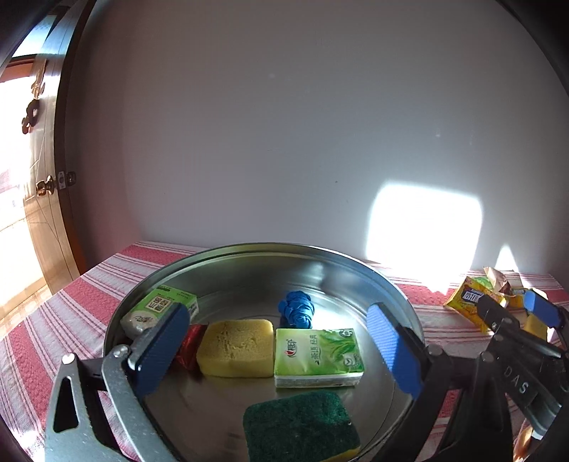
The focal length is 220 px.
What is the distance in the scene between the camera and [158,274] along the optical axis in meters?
0.210

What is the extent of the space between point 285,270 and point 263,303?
0.050 m

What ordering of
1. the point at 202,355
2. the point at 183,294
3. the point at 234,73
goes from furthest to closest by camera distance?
the point at 234,73, the point at 183,294, the point at 202,355

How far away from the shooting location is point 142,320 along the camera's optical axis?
0.483ft

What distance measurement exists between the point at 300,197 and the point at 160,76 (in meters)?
0.412

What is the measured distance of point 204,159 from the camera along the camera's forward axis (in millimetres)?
373

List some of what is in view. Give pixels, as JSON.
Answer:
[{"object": "wooden door", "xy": [39, 198]}]

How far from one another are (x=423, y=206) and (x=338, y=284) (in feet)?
0.685

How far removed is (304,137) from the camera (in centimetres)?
31.5

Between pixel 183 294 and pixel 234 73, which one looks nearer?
pixel 183 294

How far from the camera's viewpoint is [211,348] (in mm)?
162

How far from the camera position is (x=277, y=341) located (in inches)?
6.59

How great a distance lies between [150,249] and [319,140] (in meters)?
0.403

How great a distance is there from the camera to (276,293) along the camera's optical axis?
26.7 cm

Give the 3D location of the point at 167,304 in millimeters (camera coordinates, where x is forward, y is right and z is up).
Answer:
(170, -98, -55)

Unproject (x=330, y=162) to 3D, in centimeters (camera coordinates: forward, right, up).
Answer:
(32.0, 8.2, 12.6)

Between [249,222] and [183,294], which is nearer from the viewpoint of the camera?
[183,294]

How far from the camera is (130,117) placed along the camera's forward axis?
37.4 centimetres
